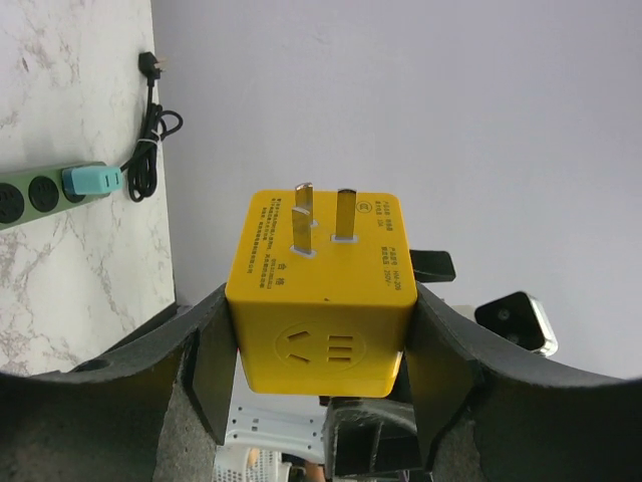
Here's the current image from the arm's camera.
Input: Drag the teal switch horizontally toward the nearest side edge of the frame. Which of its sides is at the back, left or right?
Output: right
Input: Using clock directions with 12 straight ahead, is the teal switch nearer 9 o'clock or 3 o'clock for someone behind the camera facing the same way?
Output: 9 o'clock
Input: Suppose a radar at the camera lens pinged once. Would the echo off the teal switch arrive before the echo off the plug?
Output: no
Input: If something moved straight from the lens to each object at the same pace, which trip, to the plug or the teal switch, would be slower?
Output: the teal switch
